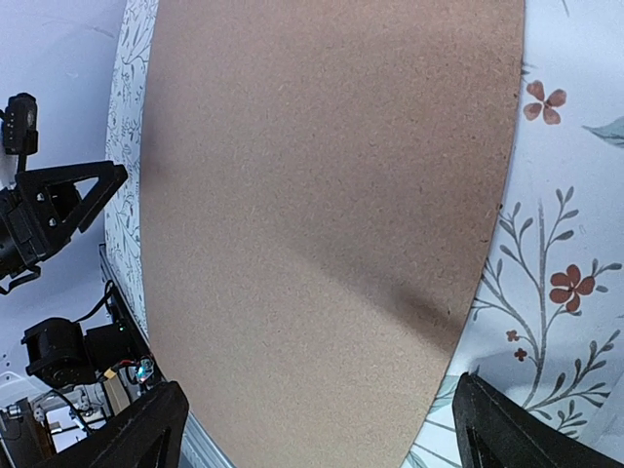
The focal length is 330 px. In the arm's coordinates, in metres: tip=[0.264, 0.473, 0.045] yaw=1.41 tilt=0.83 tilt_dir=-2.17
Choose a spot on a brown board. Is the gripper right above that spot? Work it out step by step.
Brown board: at (328, 138)
Where the gripper would land: (382, 361)
Offset right in the image ≈ -0.024 m
Offset up in the image ≈ 0.083 m
Image right, in the arm's axes = (cos(yaw), sin(yaw)) = (cos(1.41), sin(1.41)) = (0.160, 0.987)
Image up, in the arm's axes = (-sin(yaw), cos(yaw)) = (-0.987, 0.160)
Move = offset right × image right + offset up × image up = -0.024 × (0.160, 0.987) + 0.083 × (-0.987, 0.160) = (-0.086, -0.010) m
Goal = tip + move = (0.264, 0.473) + (-0.086, -0.010) = (0.178, 0.463) m
Distance to move = √((-0.086)² + (-0.010)²) = 0.087 m
Lined up (within 0.02 m)? 0.087 ≥ 0.02, so no
